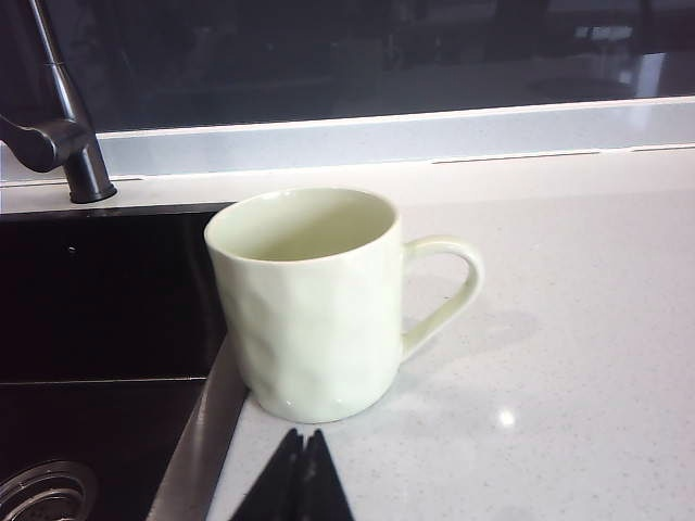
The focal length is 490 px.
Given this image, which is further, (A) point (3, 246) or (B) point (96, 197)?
(B) point (96, 197)

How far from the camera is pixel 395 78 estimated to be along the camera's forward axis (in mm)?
571

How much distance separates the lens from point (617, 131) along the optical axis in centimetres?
56.7

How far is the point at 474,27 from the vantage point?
54.6 cm

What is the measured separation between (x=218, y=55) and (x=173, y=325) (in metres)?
0.307

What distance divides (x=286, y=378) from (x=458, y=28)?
46.9cm

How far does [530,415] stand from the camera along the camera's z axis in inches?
9.22

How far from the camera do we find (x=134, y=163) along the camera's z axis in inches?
23.90

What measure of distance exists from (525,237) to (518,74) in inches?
10.16

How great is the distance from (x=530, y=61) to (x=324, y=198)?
0.414m

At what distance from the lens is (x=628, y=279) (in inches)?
13.19

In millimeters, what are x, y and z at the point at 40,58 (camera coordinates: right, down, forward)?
(-312, -201, 493)

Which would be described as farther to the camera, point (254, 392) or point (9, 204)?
point (9, 204)

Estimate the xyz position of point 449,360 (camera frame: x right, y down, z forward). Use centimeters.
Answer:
(5.2, 5.6, 27.1)

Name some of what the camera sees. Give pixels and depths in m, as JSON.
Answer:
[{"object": "sink", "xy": [97, 304], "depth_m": 0.513}, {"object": "mug", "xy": [310, 315], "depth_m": 0.205}, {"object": "faucet", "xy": [65, 130], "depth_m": 0.499}]

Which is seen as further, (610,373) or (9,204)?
(9,204)

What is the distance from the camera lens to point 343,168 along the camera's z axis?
0.593 meters

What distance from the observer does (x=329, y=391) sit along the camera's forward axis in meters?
0.227
